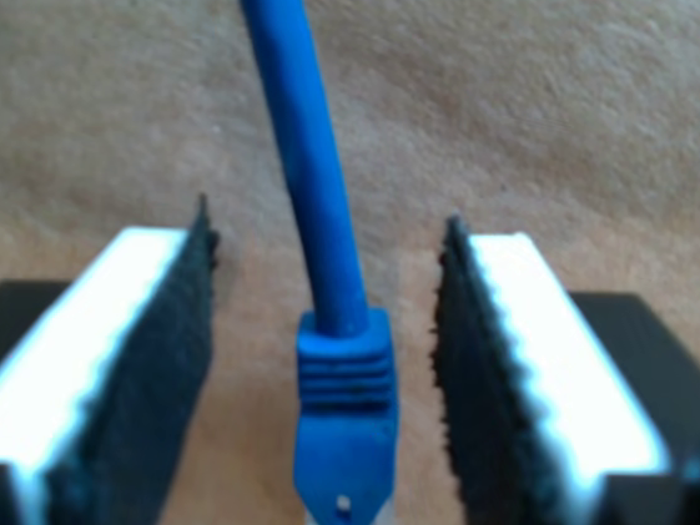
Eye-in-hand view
I want to know how far the spot at pixel (572, 125) is from the camera. Tell me briefly.
Its depth is about 10.1 cm.
What is the distance between the camera and the spot at pixel (407, 385)? Tell me briefly.
Its depth is about 11.0 cm.
Please compute the straight-line distance between the spot at pixel (398, 251) and the spot at pixel (325, 5). Tell me briefly.
Somewhere around 3.3 cm.
Not the pixel distance, the real one: how far is the spot at pixel (366, 245) from the spot at pixel (572, 125)? Tell me briefly.
3.1 cm
Give me the depth of the spot at pixel (398, 251). Tell me briefly.
That's 10.5 cm.
Answer this for the image: the spot at pixel (293, 96) closer to the camera than the spot at pixel (366, 245)?
Yes
Say the depth of the spot at pixel (291, 400). Tell me briefly.
I'd say 10.9 cm.
